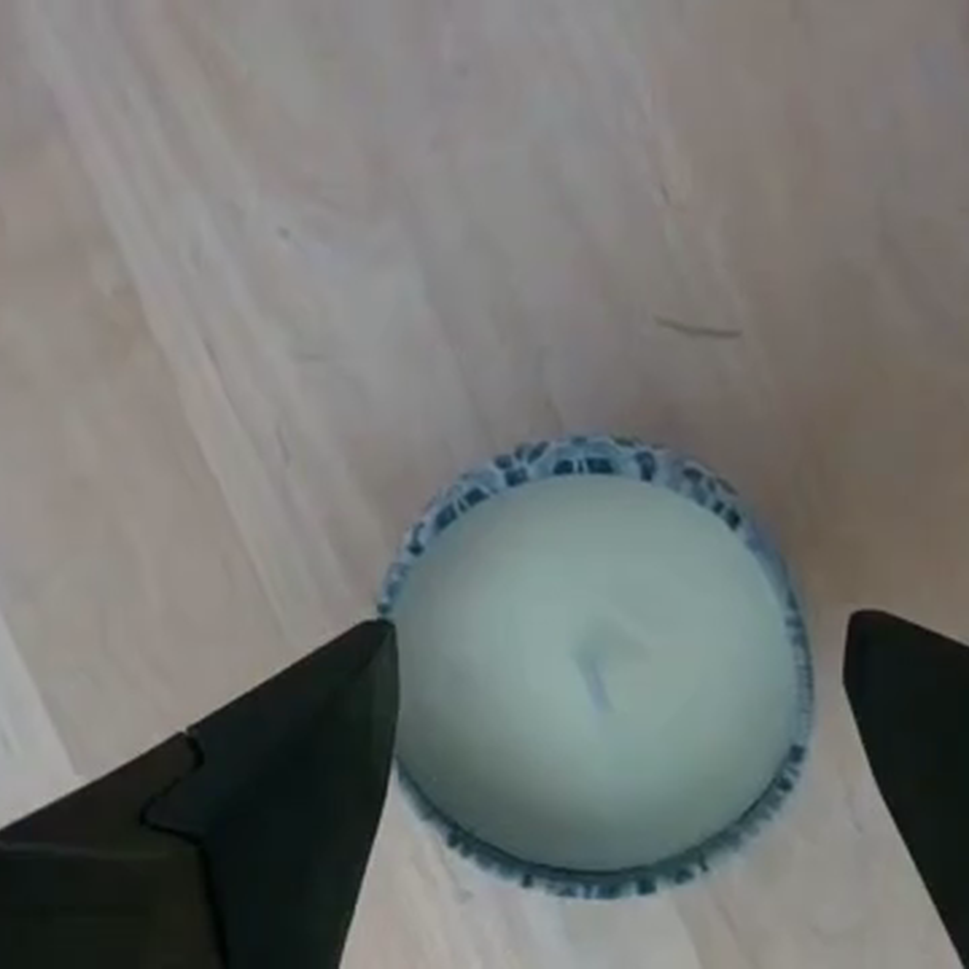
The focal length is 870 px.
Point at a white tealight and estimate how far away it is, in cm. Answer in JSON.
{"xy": [596, 730], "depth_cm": 11.8}
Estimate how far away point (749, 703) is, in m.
0.12
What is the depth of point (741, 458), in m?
0.14
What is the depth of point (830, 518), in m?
0.14
